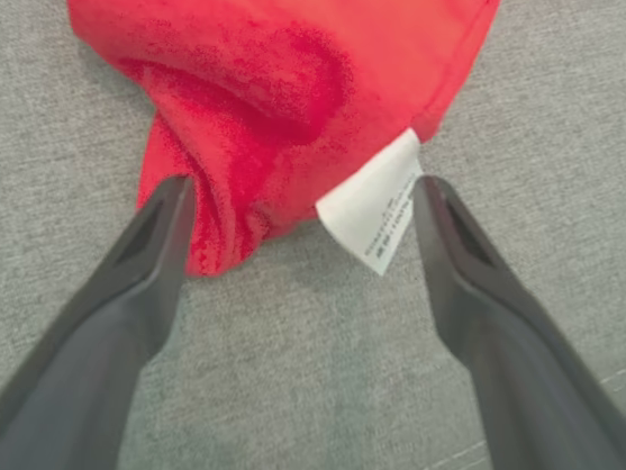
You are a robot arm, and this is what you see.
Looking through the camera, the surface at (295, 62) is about 10.6 centimetres away.
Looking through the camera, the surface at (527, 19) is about 18.0 centimetres away.
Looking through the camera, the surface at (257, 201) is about 12.5 centimetres away.
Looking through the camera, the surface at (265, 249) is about 14.5 centimetres away.
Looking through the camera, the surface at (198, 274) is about 13.3 centimetres away.
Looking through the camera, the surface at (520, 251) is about 17.0 centimetres away.
